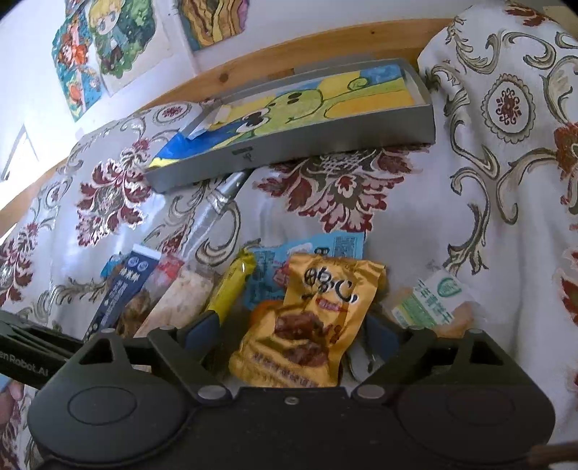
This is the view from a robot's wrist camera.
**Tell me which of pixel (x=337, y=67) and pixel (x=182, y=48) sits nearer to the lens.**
Pixel (x=337, y=67)

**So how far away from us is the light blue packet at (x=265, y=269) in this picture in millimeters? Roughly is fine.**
Roughly 197 millimeters

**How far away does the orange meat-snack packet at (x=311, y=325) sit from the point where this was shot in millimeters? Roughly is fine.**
Roughly 135 millimeters

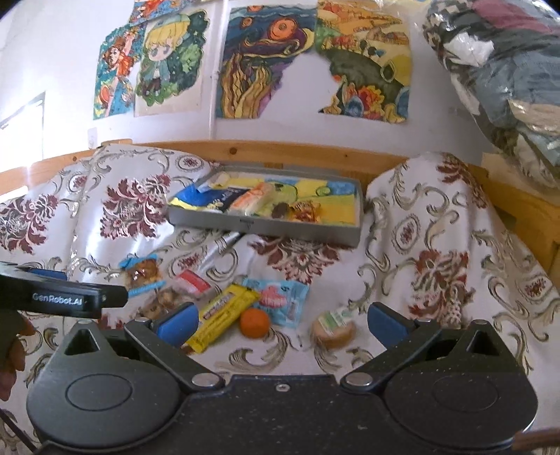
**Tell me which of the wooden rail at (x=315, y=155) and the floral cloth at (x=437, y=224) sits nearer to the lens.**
The floral cloth

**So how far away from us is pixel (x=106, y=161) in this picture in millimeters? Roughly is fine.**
Roughly 485 millimeters

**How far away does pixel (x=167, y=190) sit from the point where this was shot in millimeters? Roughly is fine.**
Roughly 498 millimeters

